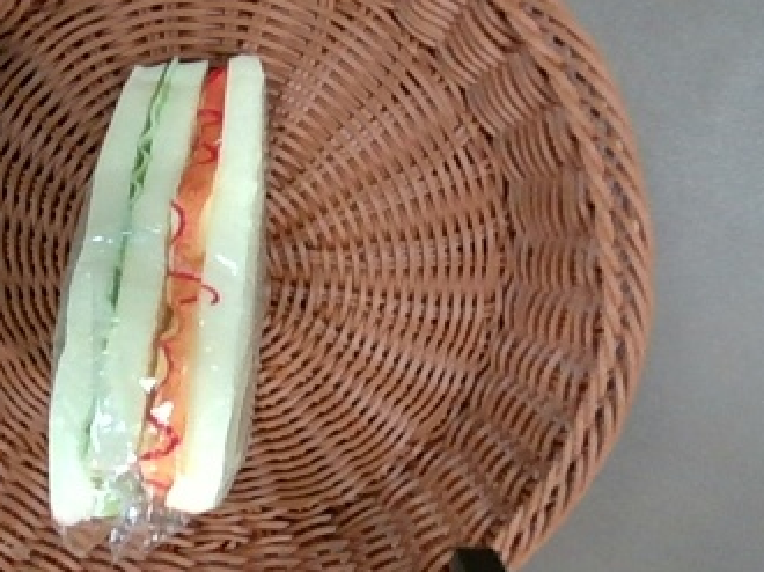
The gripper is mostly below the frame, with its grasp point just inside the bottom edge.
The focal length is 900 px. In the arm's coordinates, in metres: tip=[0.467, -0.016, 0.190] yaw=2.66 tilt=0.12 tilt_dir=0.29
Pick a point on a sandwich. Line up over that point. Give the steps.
Sandwich: at (160, 302)
Spot straight below the gripper: (308, 298)
Error right in the image ≈ -0.035 m
Error up in the image ≈ 0.021 m
Image right, in the arm's axes = (cos(yaw), sin(yaw)) = (cos(2.66), sin(2.66)) = (-0.886, 0.463)
Image up, in the arm's axes = (-sin(yaw), cos(yaw)) = (-0.463, -0.886)
Move = error right × image right + error up × image up = -0.035 × (-0.886, 0.463) + 0.021 × (-0.463, -0.886) = (0.021, -0.035) m
Target = tip + move = (0.467, -0.016) + (0.021, -0.035) = (0.488, -0.051) m
Length of the move = √(0.021² + (-0.035)²) = 0.041 m
Lined up already (within 0.02 m)? 0.041 ≥ 0.02, so no
